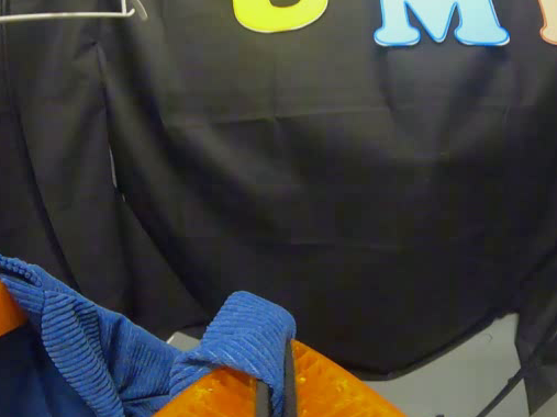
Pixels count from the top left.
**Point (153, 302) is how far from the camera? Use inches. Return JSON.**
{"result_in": 50.3}

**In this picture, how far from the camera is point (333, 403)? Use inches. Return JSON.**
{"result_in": 3.9}

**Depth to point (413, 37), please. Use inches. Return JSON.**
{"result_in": 28.4}

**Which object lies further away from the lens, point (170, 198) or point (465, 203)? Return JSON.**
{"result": "point (170, 198)"}

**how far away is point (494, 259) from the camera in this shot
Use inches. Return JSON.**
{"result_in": 36.4}

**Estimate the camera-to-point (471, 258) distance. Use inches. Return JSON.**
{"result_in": 36.3}

